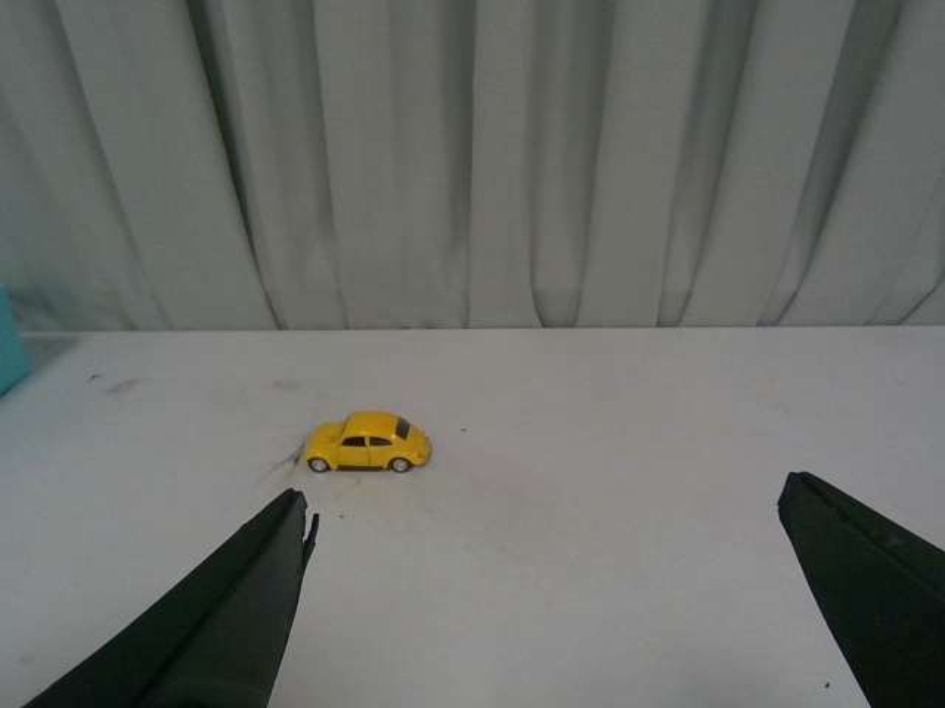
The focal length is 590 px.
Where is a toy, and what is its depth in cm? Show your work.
Pixel: (375, 438)
Endpoints: (307, 441), (428, 441)
Apparent size = 428 - 307 = 121 px
Actual size ≈ 9.7 cm
Distance = focal length · actual size / apparent size = 590 · 9.7 / 121 = 47.3 cm
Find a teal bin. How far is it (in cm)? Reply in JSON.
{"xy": [15, 365], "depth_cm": 59.0}
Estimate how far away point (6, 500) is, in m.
0.470
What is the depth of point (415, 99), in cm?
52.1
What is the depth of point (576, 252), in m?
0.615
